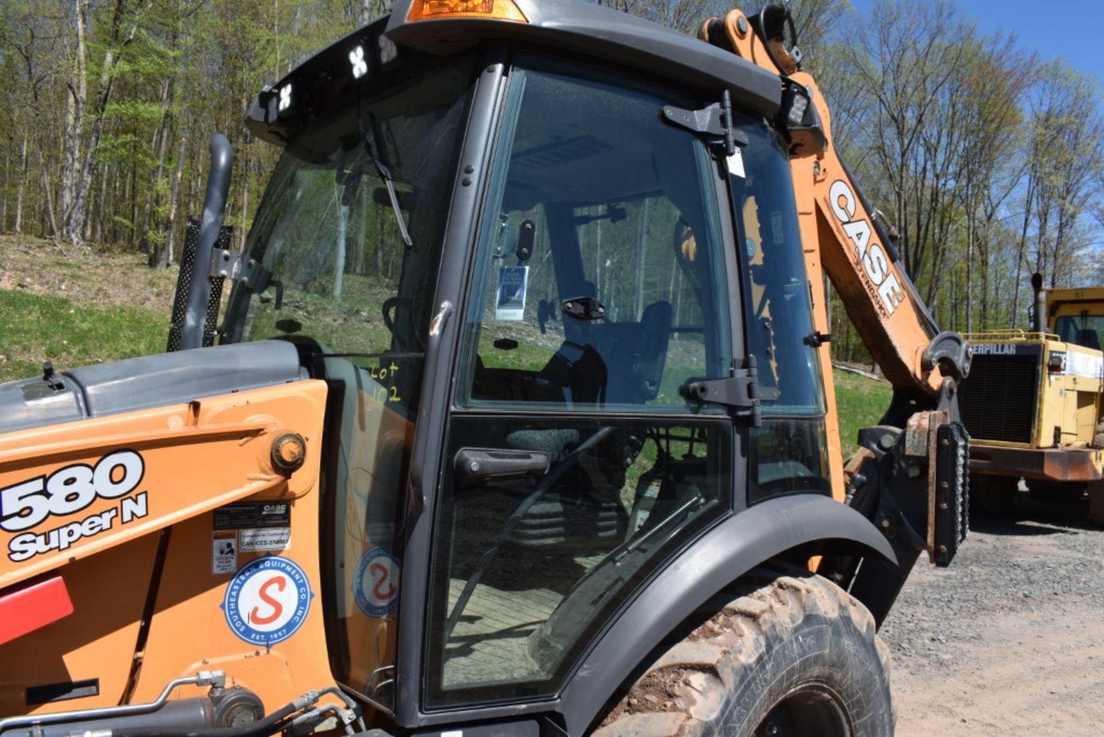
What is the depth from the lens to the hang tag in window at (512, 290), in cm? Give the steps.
Edges: (514, 266), (508, 321)
Real size across the line of sight ≈ 14.2 cm
Size in the image = √((514 − 508)² + (321 − 266)²) = 55 px
Focal length ≈ 910 px
Depth = focal length × real size ÷ size in the image = 910 × 14.2 ÷ 55 = 234.9 cm
